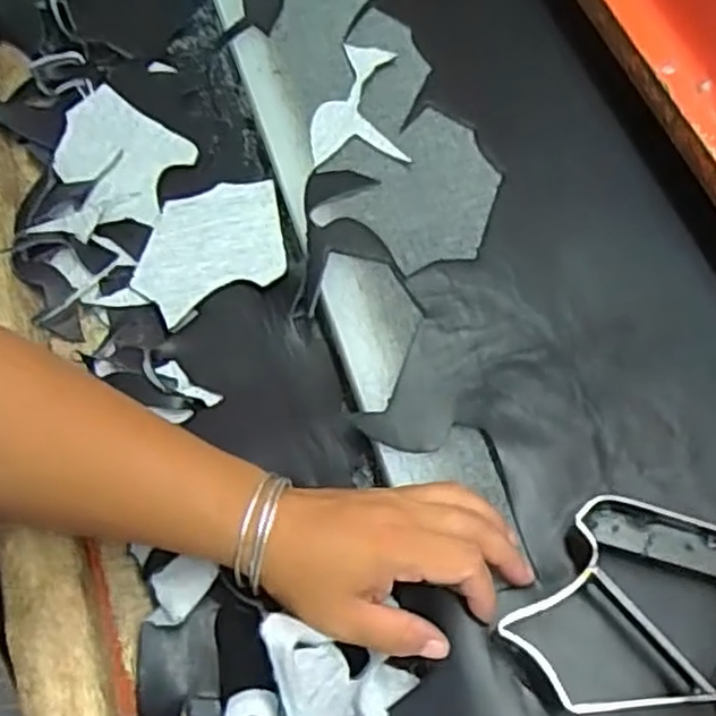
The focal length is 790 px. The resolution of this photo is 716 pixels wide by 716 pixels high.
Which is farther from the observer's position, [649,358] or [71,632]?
[649,358]

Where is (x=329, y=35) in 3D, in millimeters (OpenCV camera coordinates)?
(-23, -255, 633)

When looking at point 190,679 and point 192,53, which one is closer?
point 190,679

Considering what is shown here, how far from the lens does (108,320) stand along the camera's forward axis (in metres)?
0.54

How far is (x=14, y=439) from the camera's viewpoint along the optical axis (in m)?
0.37

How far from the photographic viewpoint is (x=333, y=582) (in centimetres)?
39.5

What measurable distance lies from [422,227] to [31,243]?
10.43 inches

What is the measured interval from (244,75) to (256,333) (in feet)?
0.74

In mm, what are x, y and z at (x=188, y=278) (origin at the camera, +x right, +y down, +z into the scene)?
(-117, -55, 552)

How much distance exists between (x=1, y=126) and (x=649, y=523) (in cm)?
52.0

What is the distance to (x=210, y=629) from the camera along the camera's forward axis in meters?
0.44

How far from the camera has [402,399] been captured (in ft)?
1.60

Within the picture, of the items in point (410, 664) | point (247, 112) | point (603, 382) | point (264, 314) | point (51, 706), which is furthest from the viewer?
point (247, 112)

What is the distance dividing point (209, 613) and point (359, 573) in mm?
109

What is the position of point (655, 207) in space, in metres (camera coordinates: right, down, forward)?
(0.222, -0.112, 0.589)

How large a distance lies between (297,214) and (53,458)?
0.26 m

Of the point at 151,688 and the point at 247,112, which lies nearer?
the point at 151,688

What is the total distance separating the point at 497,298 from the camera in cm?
52.0

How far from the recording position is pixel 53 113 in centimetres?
59.9

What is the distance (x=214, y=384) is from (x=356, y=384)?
95 mm

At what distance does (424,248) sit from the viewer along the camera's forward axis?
53.9 cm

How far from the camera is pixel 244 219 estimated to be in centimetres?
58.8

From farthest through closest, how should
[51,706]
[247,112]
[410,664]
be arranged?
1. [247,112]
2. [410,664]
3. [51,706]
